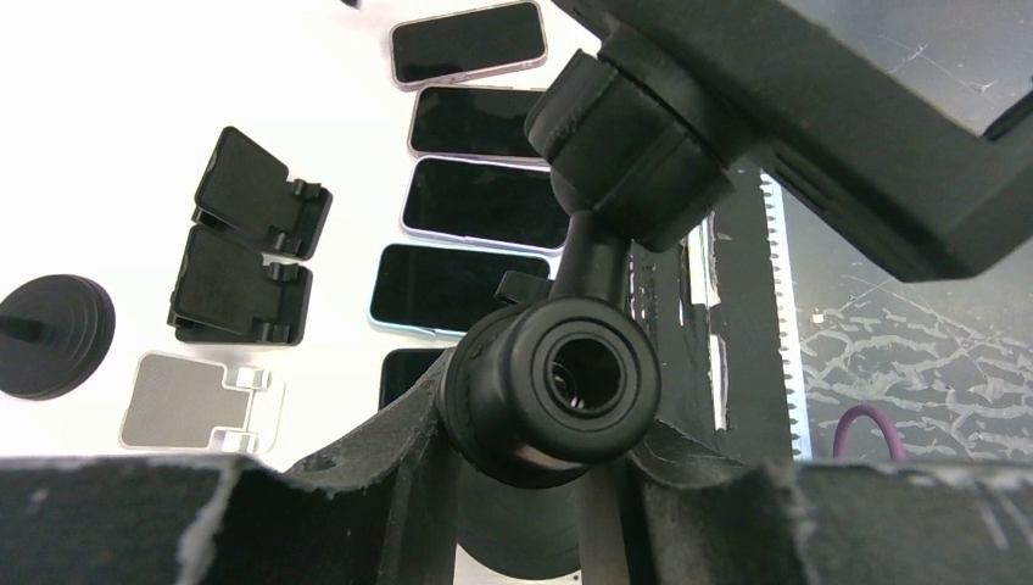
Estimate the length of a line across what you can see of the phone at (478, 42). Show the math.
Physical size ≈ 14.9 cm
Opposite edges: (391, 59), (542, 31)
Size in pixels = √((542 - 391)² + (59 - 31)²) = 154 px
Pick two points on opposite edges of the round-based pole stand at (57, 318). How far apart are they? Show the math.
Physical size ≈ 10.8 cm
Opposite edges: (57, 276), (57, 395)
Size in pixels = 395 - 276 = 119 px
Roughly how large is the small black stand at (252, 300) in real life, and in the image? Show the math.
Physical size ≈ 10.3 cm
Opposite edges: (177, 279), (305, 316)
Size in pixels = √((305 - 177)² + (316 - 279)²) = 133 px
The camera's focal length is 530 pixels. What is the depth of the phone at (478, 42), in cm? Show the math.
Distance = focal length × physical size / size in pixels = 530 × 14.9 / 154 = 51.3 cm
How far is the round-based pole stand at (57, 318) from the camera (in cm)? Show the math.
Distance = focal length × physical size / size in pixels = 530 × 10.8 / 119 = 48.1 cm
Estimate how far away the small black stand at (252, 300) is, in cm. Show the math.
Distance = focal length × physical size / size in pixels = 530 × 10.3 / 133 = 41.0 cm
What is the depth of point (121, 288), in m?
0.477
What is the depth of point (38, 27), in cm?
58.0
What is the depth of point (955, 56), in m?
0.461
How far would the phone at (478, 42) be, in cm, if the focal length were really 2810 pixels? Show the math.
Distance = focal length × physical size / size in pixels = 2810 × 14.9 / 154 = 271.9 cm
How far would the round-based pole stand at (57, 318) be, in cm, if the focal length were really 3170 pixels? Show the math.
Distance = focal length × physical size / size in pixels = 3170 × 10.8 / 119 = 287.7 cm
